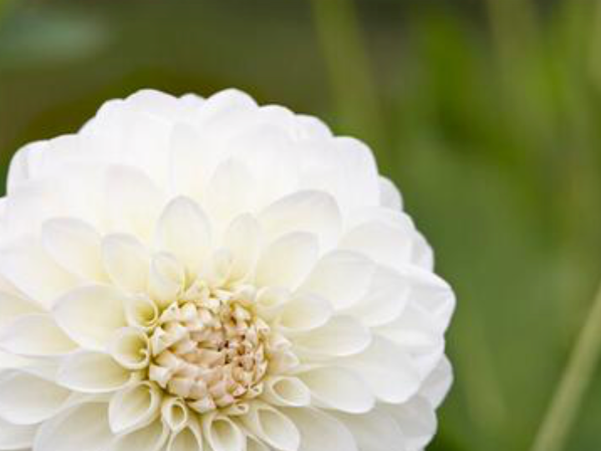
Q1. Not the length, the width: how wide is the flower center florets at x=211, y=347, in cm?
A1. 2.1cm

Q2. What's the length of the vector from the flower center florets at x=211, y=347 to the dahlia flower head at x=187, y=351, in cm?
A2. 0.4cm

